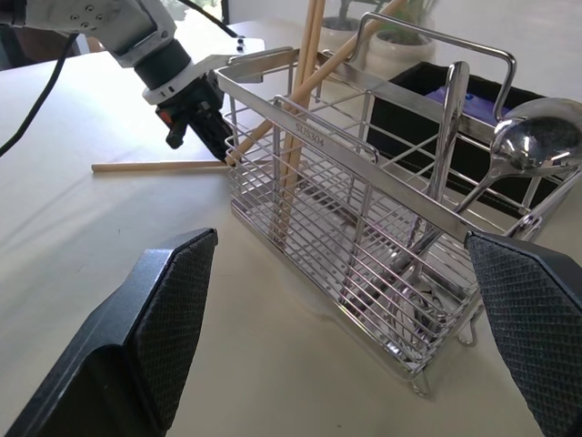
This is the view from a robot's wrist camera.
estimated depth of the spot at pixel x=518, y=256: 7.8 centimeters
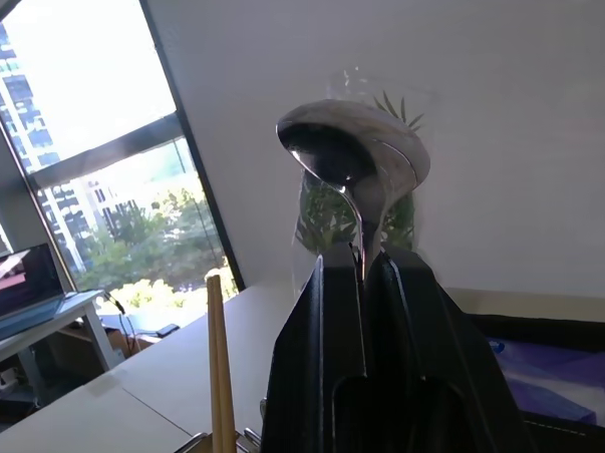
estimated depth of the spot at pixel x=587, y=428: 24.4 centimeters
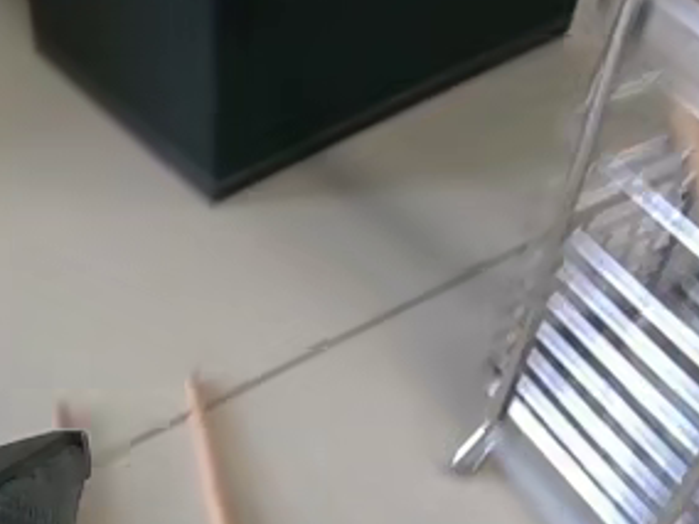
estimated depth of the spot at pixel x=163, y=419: 27.5 centimeters
